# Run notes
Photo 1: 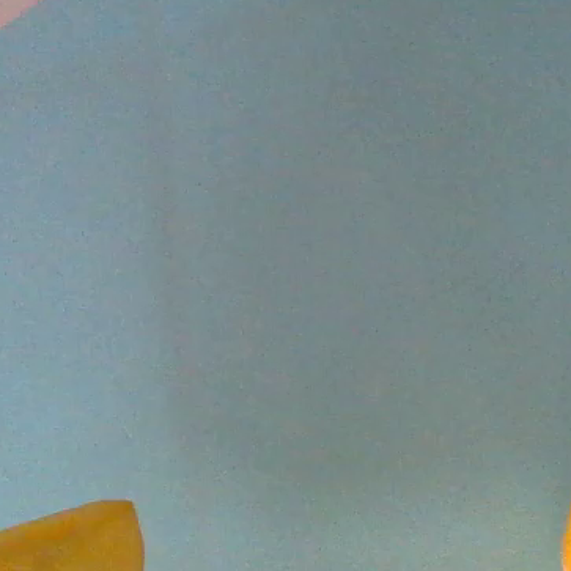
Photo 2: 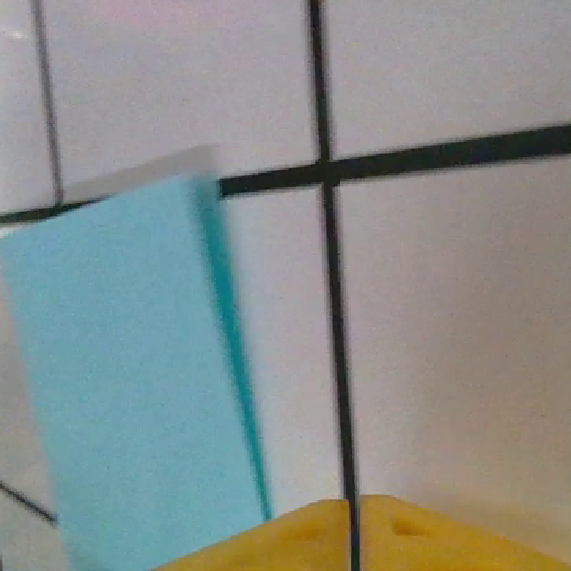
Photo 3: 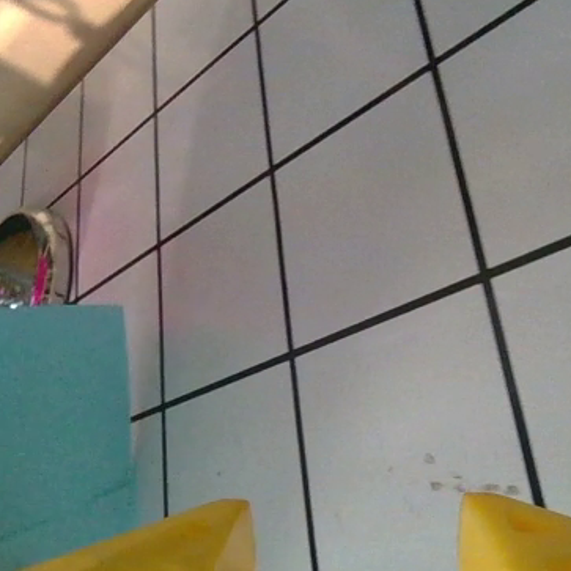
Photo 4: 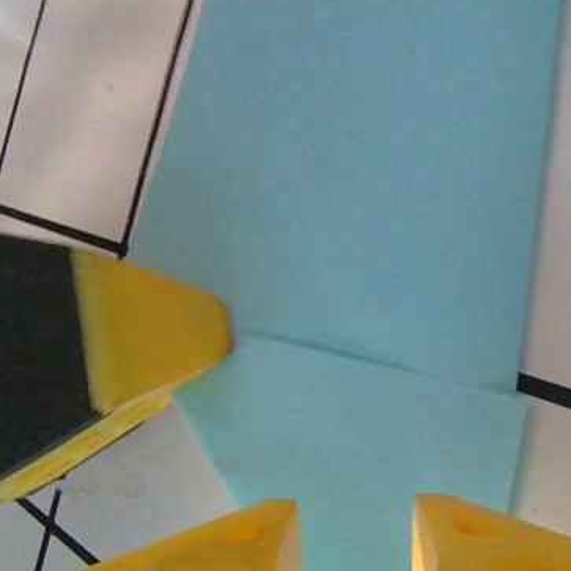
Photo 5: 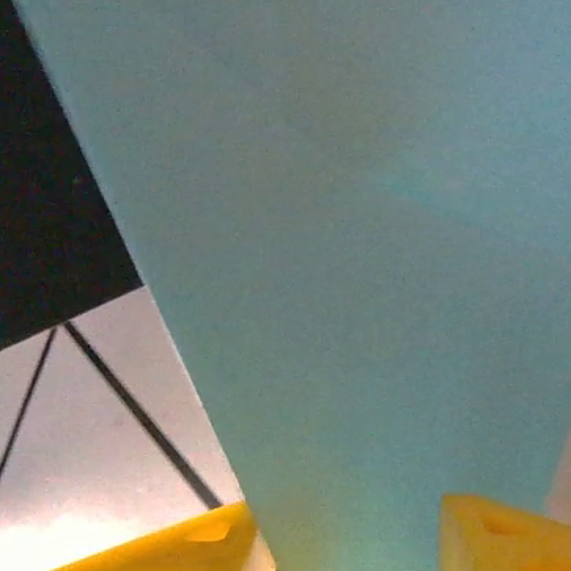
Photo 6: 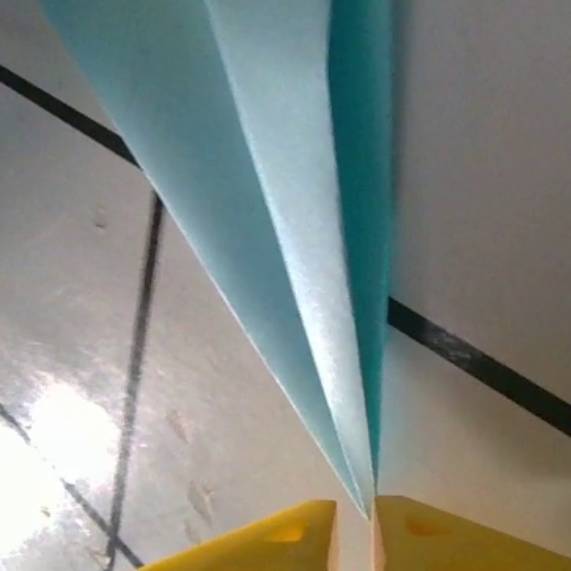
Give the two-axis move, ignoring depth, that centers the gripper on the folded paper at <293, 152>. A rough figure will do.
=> Left by 9 mm, then up by 51 mm.
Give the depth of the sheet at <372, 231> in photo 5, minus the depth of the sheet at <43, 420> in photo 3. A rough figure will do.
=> -180 mm.
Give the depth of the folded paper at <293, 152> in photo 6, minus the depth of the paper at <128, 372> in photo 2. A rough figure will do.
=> -66 mm.
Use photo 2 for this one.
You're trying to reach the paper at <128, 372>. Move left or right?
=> Left.
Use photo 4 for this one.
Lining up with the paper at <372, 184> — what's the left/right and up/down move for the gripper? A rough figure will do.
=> Right by 6 mm, then up by 28 mm.
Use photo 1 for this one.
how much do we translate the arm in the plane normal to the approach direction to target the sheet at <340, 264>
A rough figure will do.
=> Left by 2 mm, then up by 31 mm.
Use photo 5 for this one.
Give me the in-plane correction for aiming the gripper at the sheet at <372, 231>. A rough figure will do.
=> Right by 4 mm, then up by 33 mm.
